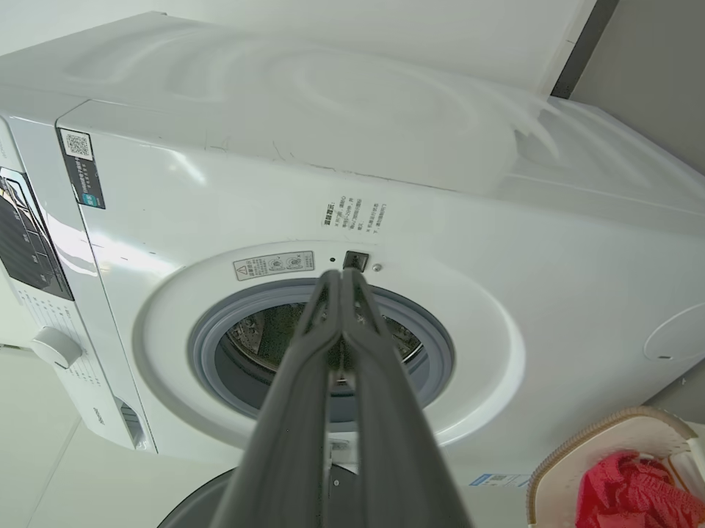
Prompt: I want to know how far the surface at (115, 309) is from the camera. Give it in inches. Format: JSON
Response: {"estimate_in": 14.8}

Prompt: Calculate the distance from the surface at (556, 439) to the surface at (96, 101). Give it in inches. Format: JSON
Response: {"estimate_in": 28.5}

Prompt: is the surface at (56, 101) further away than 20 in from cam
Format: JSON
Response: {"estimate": false}

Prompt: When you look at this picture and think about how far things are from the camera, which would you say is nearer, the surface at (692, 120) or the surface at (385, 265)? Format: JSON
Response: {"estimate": "surface at (385, 265)"}

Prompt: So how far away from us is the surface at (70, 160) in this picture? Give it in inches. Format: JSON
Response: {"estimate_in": 10.3}

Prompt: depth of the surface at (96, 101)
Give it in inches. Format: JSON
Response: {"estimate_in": 10.8}

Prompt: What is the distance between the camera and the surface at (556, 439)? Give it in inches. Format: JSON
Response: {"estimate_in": 22.5}

